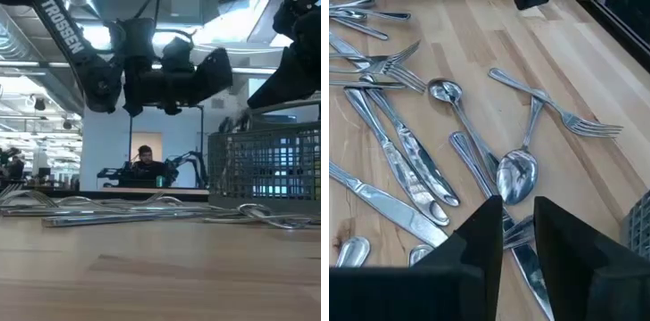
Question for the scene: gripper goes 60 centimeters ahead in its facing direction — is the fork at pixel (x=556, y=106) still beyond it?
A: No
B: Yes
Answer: A: No
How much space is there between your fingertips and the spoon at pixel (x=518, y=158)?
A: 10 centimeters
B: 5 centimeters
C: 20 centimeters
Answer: C: 20 centimeters
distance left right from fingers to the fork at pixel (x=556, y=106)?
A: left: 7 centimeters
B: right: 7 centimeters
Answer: B: right: 7 centimeters
